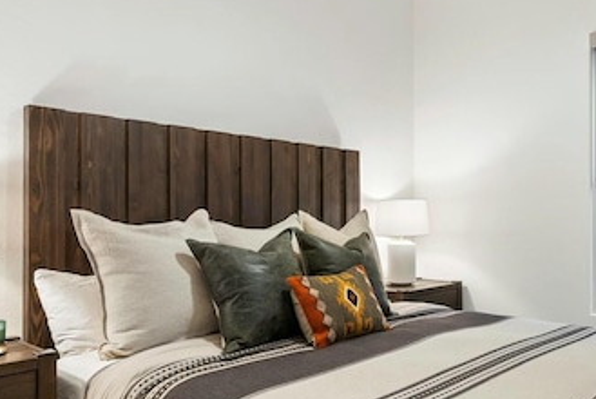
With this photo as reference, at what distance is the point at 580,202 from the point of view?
322 centimetres

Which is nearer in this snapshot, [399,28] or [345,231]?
[345,231]

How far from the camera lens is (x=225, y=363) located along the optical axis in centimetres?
191

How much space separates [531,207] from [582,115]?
65 centimetres

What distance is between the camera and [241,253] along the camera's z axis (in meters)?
2.32

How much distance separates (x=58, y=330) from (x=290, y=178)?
1.44 meters

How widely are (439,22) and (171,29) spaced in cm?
204

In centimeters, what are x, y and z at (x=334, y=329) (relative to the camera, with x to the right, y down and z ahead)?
(15, 50, 218)

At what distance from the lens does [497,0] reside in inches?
146

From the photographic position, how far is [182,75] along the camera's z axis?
9.87 ft

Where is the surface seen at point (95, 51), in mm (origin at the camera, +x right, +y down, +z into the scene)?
(-870, -649, 2720)

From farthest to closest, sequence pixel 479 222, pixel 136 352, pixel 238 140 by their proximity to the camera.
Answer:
pixel 479 222 > pixel 238 140 > pixel 136 352

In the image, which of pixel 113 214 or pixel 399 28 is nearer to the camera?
pixel 113 214

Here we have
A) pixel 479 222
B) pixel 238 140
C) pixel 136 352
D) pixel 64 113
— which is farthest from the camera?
pixel 479 222

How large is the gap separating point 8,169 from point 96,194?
33cm

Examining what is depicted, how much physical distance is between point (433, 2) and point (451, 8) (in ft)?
0.59

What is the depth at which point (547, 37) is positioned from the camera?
343 cm

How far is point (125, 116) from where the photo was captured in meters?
2.81

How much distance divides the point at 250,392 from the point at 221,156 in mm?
1616

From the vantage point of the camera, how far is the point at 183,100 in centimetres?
301

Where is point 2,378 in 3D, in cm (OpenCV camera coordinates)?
(-89, 55, 192)

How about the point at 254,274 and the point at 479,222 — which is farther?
the point at 479,222

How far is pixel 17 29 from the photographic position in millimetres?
2522
